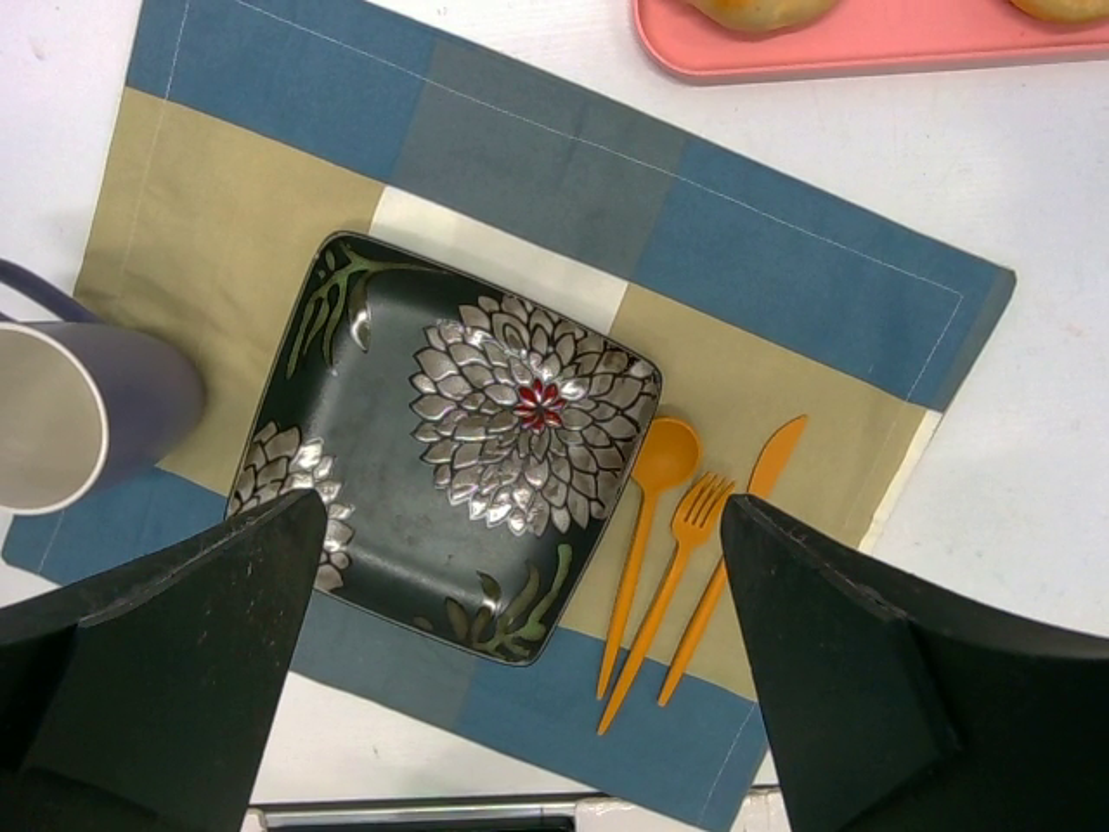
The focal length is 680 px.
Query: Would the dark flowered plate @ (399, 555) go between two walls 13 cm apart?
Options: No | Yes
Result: No
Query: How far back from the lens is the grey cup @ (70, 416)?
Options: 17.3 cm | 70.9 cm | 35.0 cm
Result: 35.0 cm
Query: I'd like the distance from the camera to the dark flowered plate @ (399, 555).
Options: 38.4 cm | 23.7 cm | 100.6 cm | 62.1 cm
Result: 38.4 cm
